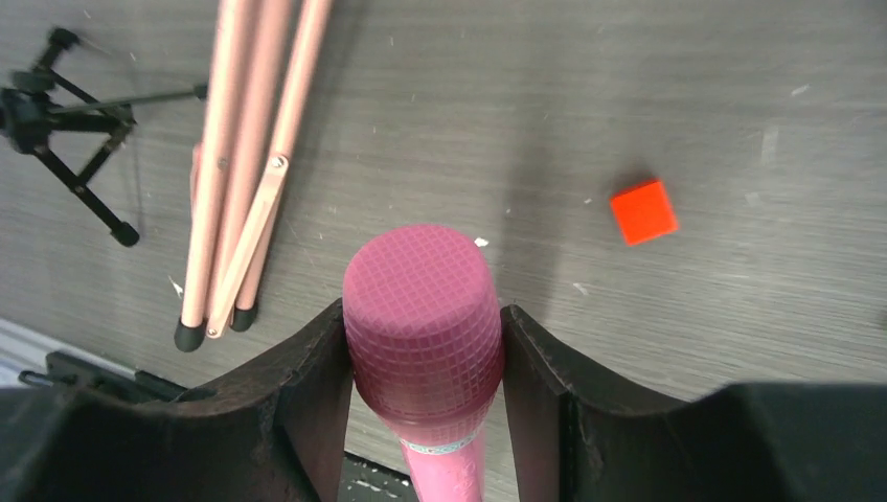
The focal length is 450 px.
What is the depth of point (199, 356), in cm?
40.3
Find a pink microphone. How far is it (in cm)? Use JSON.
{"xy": [419, 303], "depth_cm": 10.8}
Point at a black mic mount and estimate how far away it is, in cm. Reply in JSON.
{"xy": [35, 117], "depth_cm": 27.6}
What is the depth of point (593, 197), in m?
0.246
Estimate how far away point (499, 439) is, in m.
0.307
